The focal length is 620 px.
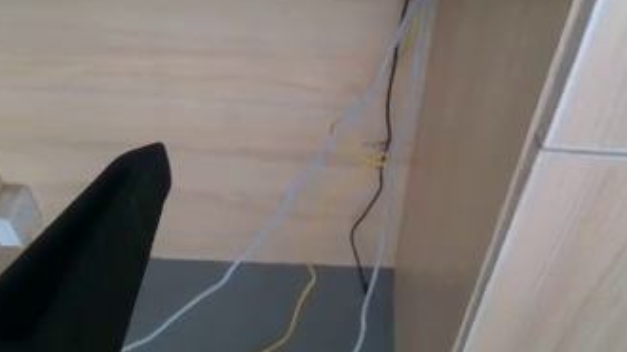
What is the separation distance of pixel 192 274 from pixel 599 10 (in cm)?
108.0

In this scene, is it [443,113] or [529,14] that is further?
[443,113]

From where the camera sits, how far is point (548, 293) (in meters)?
0.522

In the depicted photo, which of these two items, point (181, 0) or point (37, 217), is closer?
point (181, 0)

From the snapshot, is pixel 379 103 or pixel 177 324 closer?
pixel 379 103

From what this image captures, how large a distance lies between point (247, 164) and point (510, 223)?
704 millimetres

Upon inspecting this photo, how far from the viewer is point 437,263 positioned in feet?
2.439

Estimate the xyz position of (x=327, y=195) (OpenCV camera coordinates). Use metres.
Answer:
(0.029, 0.037, 1.134)

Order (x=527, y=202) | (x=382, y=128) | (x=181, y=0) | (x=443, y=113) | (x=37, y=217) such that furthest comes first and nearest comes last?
(x=37, y=217) > (x=382, y=128) > (x=181, y=0) > (x=443, y=113) > (x=527, y=202)

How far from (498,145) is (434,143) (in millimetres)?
305

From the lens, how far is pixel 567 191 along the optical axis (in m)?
0.429

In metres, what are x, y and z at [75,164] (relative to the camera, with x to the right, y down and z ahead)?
(-0.410, -0.017, 1.151)

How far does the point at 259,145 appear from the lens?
3.555 feet

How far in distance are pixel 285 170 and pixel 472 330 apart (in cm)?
59.7

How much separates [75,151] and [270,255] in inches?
16.08

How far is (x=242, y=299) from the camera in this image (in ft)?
4.124

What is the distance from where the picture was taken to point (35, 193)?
3.964 feet

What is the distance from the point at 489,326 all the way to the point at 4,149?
0.906m

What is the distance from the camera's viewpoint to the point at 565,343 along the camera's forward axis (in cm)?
58.0

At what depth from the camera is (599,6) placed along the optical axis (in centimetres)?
33.8

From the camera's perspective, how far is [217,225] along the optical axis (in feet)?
4.079

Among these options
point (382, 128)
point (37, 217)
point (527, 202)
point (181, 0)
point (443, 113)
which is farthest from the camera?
point (37, 217)

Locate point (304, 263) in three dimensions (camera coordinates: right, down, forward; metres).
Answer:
(-0.012, 0.180, 1.298)
